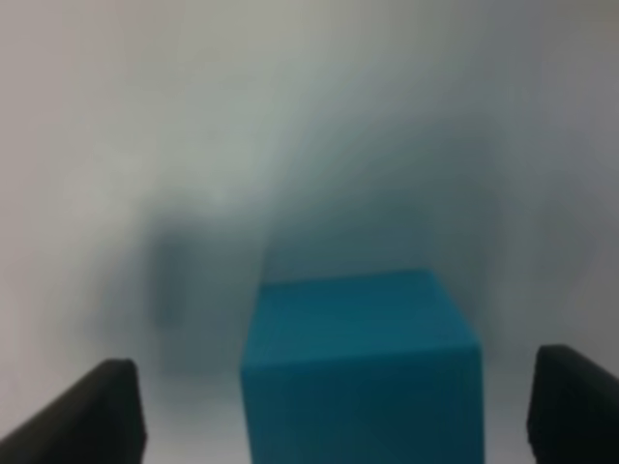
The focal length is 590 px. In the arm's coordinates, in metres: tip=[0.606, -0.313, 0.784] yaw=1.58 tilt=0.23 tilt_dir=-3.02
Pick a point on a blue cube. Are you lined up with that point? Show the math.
Blue cube: at (360, 367)
Where the gripper would land: (323, 379)
Gap right in the image ≈ 0.005 m
Gap up in the image ≈ 0.011 m
Image right, in the arm's axes = (cos(yaw), sin(yaw)) = (cos(1.58), sin(1.58)) = (-0.009, 1.000)
Image up, in the arm's axes = (-sin(yaw), cos(yaw)) = (-1.000, -0.009)
Move = gap right × image right + gap up × image up = 0.005 × (-0.009, 1.000) + 0.011 × (-1.000, -0.009) = (-0.011, 0.005) m
New position = tip + move = (0.606, -0.313) + (-0.011, 0.005) = (0.595, -0.308) m
Length of the move = √((-0.011)² + 0.005²) = 0.012 m
Lined up (within 0.02 m)? 0.012 < 0.02, so yes
